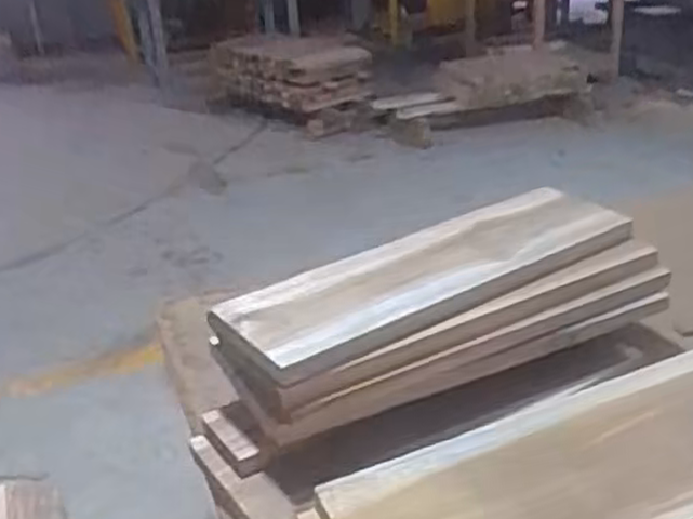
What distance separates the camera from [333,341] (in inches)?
33.62

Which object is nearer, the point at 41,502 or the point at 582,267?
the point at 582,267

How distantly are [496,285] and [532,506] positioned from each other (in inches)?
10.92

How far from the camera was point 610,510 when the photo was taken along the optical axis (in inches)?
29.02

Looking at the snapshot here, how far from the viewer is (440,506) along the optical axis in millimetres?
759

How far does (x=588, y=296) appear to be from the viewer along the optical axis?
3.238ft

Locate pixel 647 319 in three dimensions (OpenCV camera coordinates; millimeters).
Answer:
(375, 75, 1022)

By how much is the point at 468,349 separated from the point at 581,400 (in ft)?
0.440

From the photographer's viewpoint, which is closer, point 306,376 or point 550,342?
point 306,376

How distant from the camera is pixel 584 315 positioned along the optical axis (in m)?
0.984

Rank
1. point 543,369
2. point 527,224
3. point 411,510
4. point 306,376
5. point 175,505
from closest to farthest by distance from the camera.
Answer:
point 411,510 → point 306,376 → point 543,369 → point 527,224 → point 175,505

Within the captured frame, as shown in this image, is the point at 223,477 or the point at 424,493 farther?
the point at 223,477

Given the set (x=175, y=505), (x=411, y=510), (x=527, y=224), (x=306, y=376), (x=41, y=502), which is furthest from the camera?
(x=175, y=505)

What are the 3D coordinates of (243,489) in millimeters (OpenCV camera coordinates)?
(-107, 241, 889)

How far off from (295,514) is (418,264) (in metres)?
0.333

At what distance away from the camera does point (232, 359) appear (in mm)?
960

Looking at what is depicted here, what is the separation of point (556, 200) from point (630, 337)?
0.219 m

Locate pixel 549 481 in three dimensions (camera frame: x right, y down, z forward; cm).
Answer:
(19.4, 21.2, 78.4)

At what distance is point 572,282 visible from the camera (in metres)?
0.988

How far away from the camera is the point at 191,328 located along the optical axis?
1198 mm

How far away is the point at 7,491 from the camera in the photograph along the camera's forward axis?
4.510ft

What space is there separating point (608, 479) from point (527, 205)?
1.458 ft

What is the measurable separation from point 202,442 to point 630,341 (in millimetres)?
525
